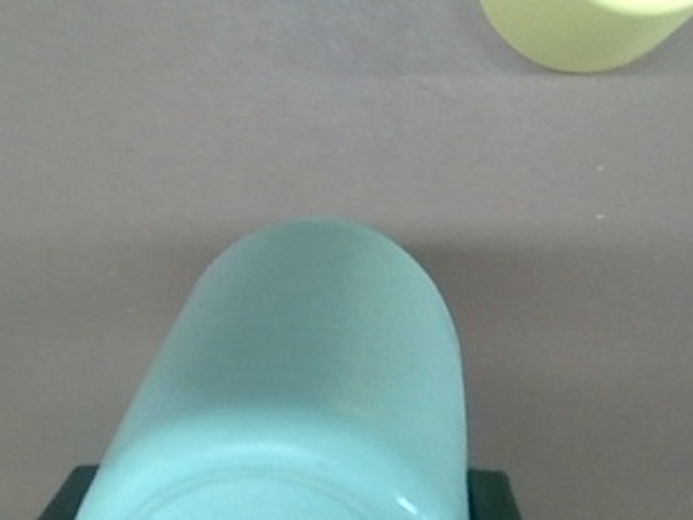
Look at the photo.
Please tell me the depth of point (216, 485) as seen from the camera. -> 11.5 centimetres.
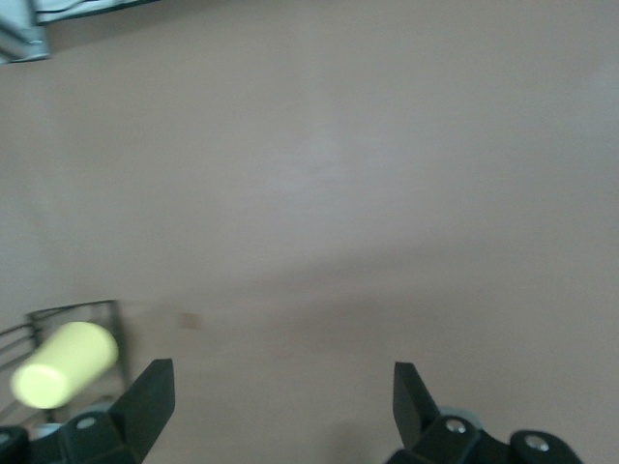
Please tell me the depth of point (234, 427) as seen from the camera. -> 55.6 centimetres.
